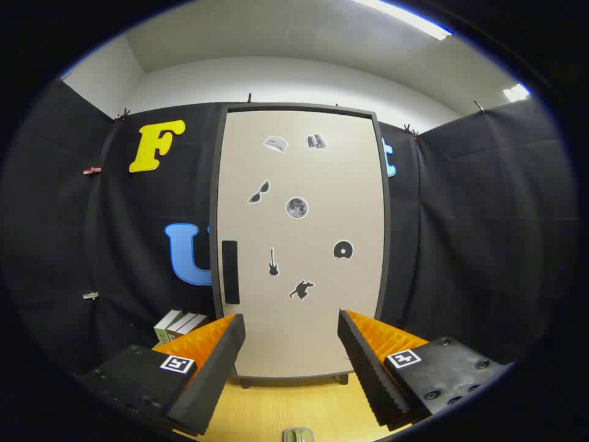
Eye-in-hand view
camera range to the disc located at (343, 249): 0.404 meters.
depth of the dark vertical handle located at (230, 271): 0.385 meters.
range to the moon located at (297, 208): 0.402 meters.
the surface at (191, 99) camera range: 0.892 meters.
